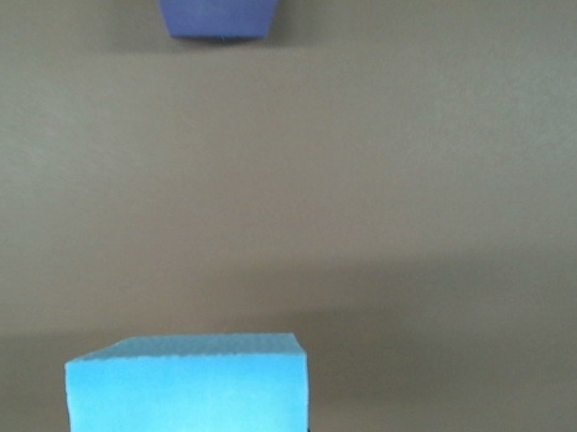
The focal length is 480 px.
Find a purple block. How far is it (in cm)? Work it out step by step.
Pixel: (216, 4)
Edges: (160, 7), (276, 7)
Span in pixels = 276 − 160 = 116 px
Real span ≈ 6.0 cm
Distance = focal length × real span / span in pixels = 480 × 6.0 / 116 = 24.8 cm
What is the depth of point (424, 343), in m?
0.33
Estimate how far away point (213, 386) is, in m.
0.11
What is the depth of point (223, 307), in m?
0.31
